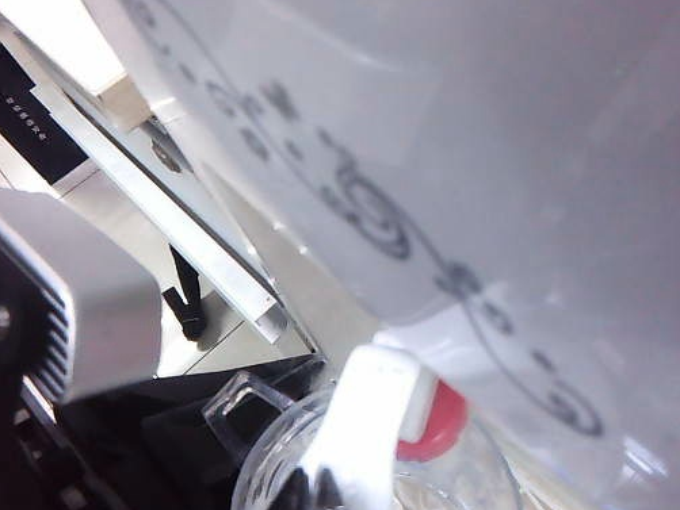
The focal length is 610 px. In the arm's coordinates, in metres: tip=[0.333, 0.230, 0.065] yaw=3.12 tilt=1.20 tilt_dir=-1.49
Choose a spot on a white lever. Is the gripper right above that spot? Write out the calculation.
White lever: at (363, 429)
Spot straight below the gripper: (311, 475)
Gap right in the image ≈ 0.008 m
Gap up in the image ≈ 0.007 m
Image right, in the arm's axes = (cos(yaw), sin(yaw)) = (cos(3.12), sin(3.12)) = (-1.000, 0.022)
Image up, in the arm's axes = (-sin(yaw), cos(yaw)) = (-0.022, -1.000)
Move = gap right × image right + gap up × image up = 0.008 × (-1.000, 0.022) + 0.007 × (-0.022, -1.000) = (-0.008, -0.007) m
Goal = tip + move = (0.333, 0.230) + (-0.008, -0.007) = (0.325, 0.223) m
Distance to move = √((-0.008)² + (-0.007)²) = 0.011 m
Lined up (within 0.02 m)? 0.011 < 0.02, so yes
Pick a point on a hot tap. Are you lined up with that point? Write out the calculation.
Hot tap: at (436, 421)
Spot straight below the gripper: (311, 475)
Gap right in the image ≈ 0.016 m
Gap up in the image ≈ 0.018 m
Image right, in the arm's axes = (cos(yaw), sin(yaw)) = (cos(3.12), sin(3.12)) = (-1.000, 0.022)
Image up, in the arm's axes = (-sin(yaw), cos(yaw)) = (-0.022, -1.000)
Move = gap right × image right + gap up × image up = 0.016 × (-1.000, 0.022) + 0.018 × (-0.022, -1.000) = (-0.016, -0.018) m
Goal = tip + move = (0.333, 0.230) + (-0.016, -0.018) = (0.317, 0.212) m
Distance to move = √((-0.016)² + (-0.018)²) = 0.024 m
Lined up (within 0.02 m)? 0.024 ≥ 0.02, so no
